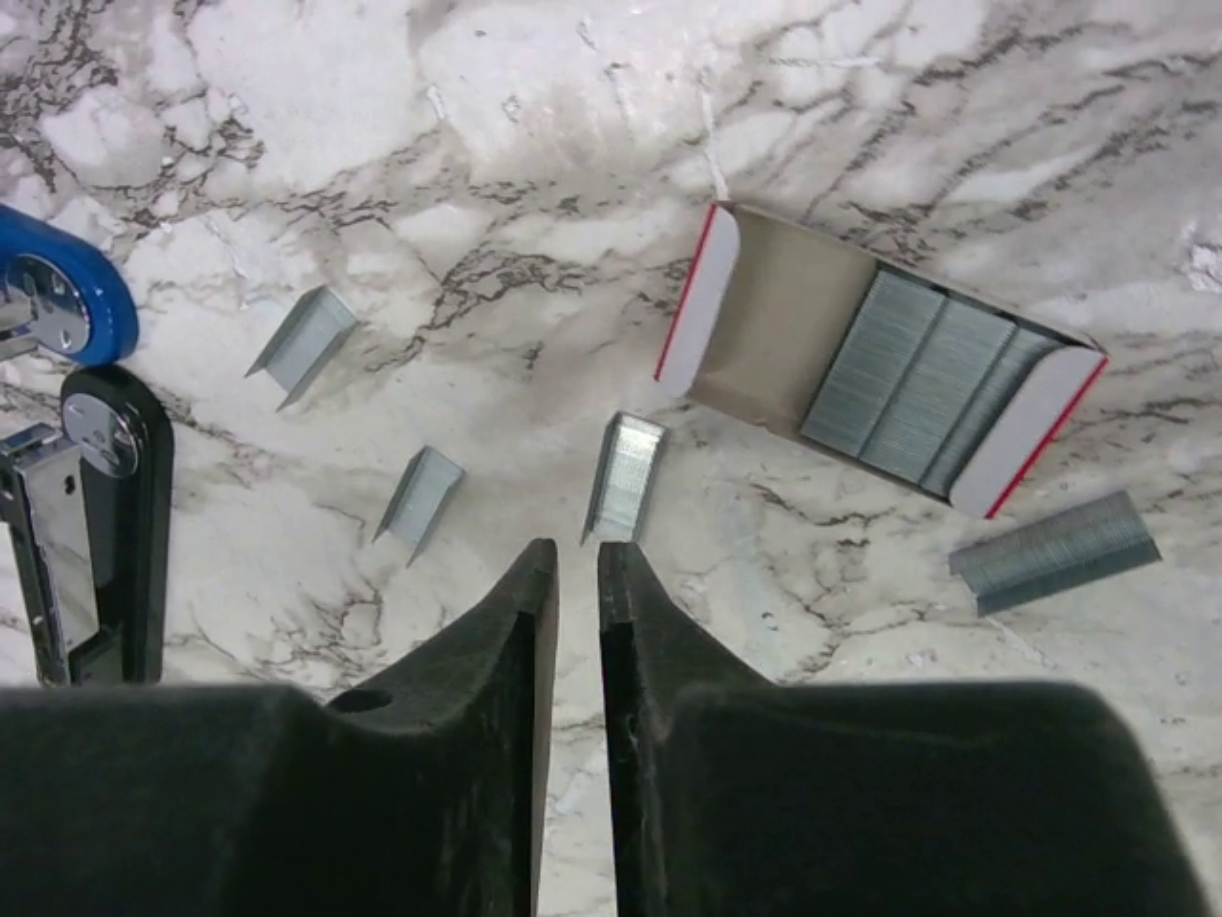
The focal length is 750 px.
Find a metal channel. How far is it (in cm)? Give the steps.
Position in the image: (1096, 539)
Edge pixels: (1040, 521), (1064, 589)
Span in pixels = sqrt((1064 - 1040)^2 + (589 - 521)^2) = 72 px
Real span ≈ 1.5 cm
Depth = focal length * real span / span in pixels = 750 * 1.5 / 72 = 15.6 cm
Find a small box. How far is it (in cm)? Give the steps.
Position in the image: (898, 373)
Edge pixels: (684, 291), (1053, 436)
Span in pixels = sqrt((1053 - 684)^2 + (436 - 291)^2) = 396 px
Real span ≈ 7.3 cm
Depth = focal length * real span / span in pixels = 750 * 7.3 / 396 = 13.8 cm
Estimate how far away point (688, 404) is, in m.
0.168
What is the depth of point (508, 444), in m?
0.190
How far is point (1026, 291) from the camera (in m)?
0.134
